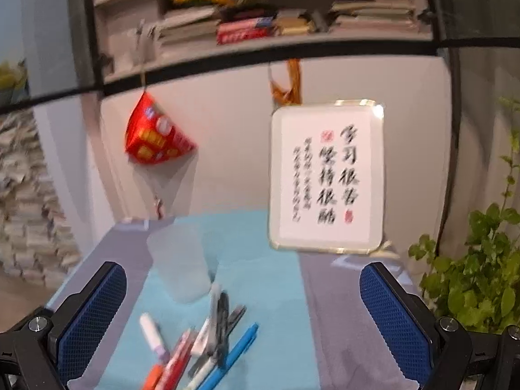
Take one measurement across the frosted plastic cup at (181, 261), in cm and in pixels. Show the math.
Physical size ≈ 7.1 cm
Edges: (155, 270), (204, 255)
Size in pixels = √((204 − 155)² + (270 − 255)²) = 51 px
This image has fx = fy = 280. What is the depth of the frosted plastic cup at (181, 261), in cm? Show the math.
Distance = focal length × physical size ÷ size in pixels = 280 × 7.1 ÷ 51 = 39.0 cm
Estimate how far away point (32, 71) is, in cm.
57.7
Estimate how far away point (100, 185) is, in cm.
79.7
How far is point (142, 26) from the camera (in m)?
0.721
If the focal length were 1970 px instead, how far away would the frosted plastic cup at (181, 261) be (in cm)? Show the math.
Distance = focal length × physical size ÷ size in pixels = 1970 × 7.1 ÷ 51 = 274.3 cm
